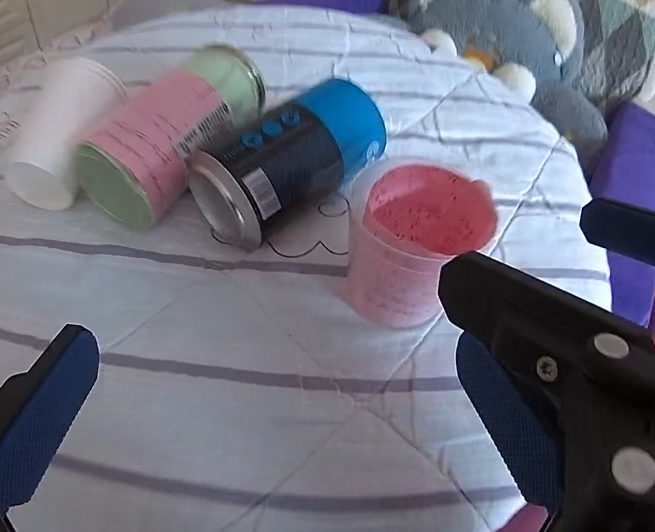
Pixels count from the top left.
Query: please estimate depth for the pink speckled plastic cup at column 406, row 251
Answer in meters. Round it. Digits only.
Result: 0.18
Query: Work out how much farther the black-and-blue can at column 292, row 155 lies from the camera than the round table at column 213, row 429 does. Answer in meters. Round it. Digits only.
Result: 0.04
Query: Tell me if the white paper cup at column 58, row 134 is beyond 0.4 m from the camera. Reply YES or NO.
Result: NO.
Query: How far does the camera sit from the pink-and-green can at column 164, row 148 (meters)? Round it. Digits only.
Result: 0.23
